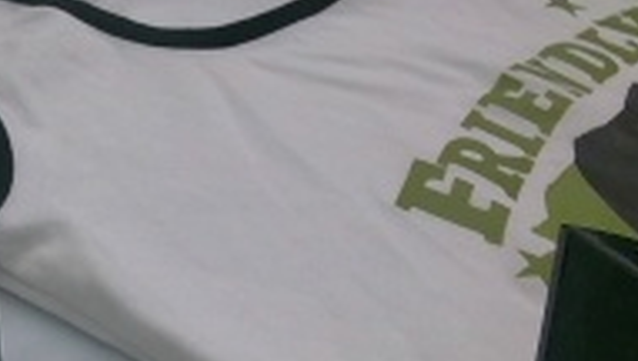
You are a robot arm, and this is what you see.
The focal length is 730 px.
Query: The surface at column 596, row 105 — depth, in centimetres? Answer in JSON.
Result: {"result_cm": 25.8}
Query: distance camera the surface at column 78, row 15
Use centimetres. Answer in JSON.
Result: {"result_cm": 25.0}
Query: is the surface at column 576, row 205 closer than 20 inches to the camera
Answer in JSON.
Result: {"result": true}
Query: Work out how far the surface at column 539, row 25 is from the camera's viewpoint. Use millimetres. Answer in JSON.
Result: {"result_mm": 302}
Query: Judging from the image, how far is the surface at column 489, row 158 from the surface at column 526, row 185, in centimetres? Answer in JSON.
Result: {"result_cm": 1.4}
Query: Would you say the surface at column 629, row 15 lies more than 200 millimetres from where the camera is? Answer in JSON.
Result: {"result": true}
